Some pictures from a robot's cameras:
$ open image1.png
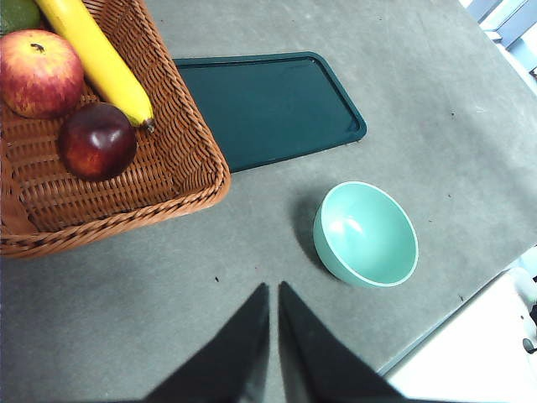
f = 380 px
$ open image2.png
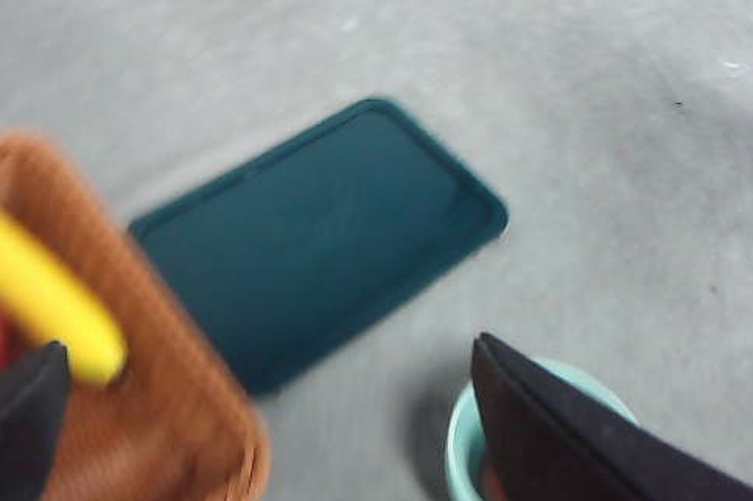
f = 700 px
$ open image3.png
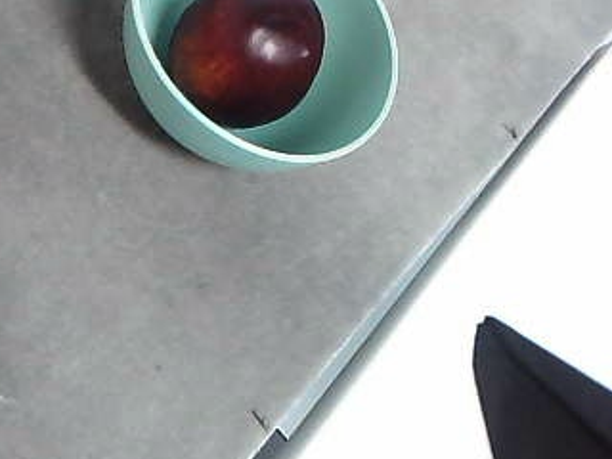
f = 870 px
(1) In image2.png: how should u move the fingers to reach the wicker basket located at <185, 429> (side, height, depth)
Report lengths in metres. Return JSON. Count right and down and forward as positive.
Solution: {"right_m": -0.052, "down_m": 0.207, "forward_m": 0.235}
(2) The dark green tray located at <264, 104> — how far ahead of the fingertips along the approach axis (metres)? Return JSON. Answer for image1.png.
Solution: {"estimate_m": 0.411}
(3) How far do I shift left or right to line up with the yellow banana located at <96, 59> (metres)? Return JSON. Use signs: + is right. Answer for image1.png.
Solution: {"right_m": -0.170}
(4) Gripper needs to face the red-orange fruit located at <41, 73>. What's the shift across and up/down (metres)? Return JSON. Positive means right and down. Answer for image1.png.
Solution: {"right_m": -0.191, "down_m": -0.060}
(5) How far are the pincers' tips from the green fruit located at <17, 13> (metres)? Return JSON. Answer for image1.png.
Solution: {"estimate_m": 0.375}
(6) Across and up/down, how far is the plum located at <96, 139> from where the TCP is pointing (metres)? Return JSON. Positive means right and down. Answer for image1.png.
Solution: {"right_m": -0.145, "down_m": -0.010}
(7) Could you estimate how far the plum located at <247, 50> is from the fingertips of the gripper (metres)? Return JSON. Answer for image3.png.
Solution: {"estimate_m": 0.229}
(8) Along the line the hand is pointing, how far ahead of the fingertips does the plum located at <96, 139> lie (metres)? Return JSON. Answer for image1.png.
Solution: {"estimate_m": 0.202}
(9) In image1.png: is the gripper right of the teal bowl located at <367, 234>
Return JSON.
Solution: {"estimate": false}
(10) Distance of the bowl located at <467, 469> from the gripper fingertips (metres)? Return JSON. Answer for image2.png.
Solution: {"estimate_m": 0.360}
